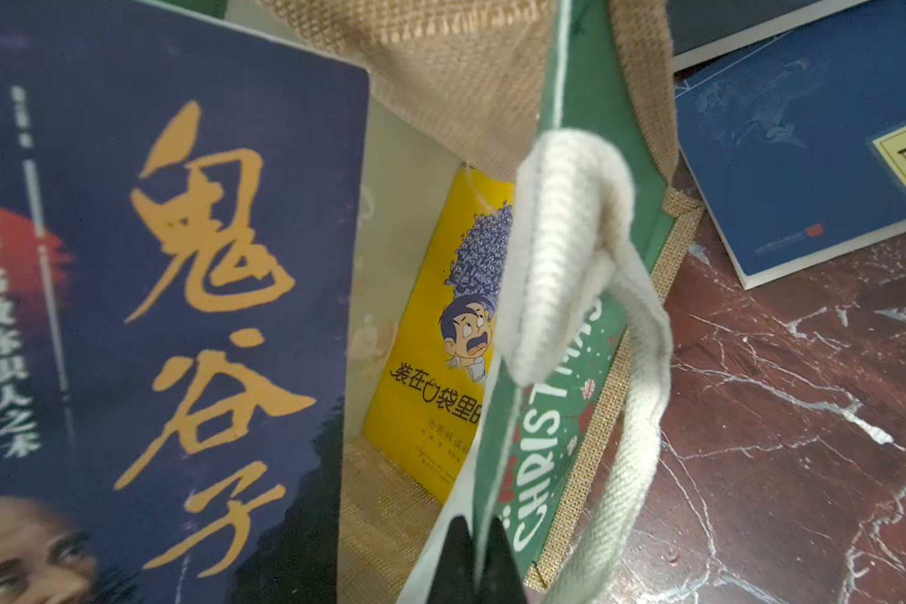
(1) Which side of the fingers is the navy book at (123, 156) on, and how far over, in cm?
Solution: left: 7.2 centimetres
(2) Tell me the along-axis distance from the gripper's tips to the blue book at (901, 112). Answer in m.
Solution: 0.168 metres
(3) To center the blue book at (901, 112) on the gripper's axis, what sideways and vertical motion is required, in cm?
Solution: right: 21.5 centimetres, up: 7.1 centimetres
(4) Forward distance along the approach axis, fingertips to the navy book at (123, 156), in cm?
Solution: 2.5 centimetres
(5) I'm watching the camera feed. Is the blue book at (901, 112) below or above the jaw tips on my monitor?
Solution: above
